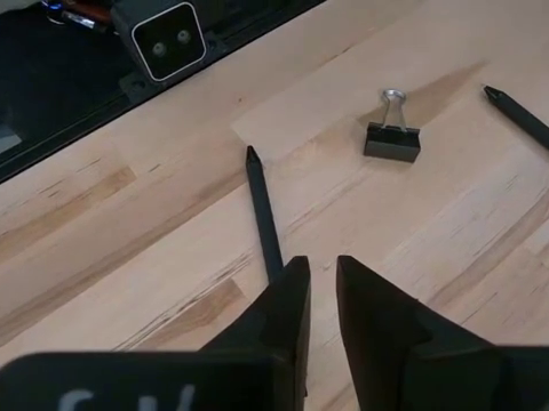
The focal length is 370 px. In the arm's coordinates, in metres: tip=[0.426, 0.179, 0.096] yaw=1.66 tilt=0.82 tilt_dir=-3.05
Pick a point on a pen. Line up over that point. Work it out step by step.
Pen: at (261, 211)
Going straight down, the gripper lands at: (309, 322)
Gap right in the picture ≈ -0.028 m
Gap up in the picture ≈ 0.061 m
Picture right, in the arm's axes = (cos(yaw), sin(yaw)) = (cos(1.66), sin(1.66)) = (-0.089, 0.996)
Picture up, in the arm's axes = (-sin(yaw), cos(yaw)) = (-0.996, -0.089)
Move = gap right × picture right + gap up × picture up = -0.028 × (-0.089, 0.996) + 0.061 × (-0.996, -0.089) = (-0.058, -0.033) m
New position = tip + move = (0.426, 0.179) + (-0.058, -0.033) = (0.368, 0.146) m
Length of the move = √((-0.058)² + (-0.033)²) = 0.067 m
Already lined up (within 0.02 m)? 0.067 ≥ 0.02, so no
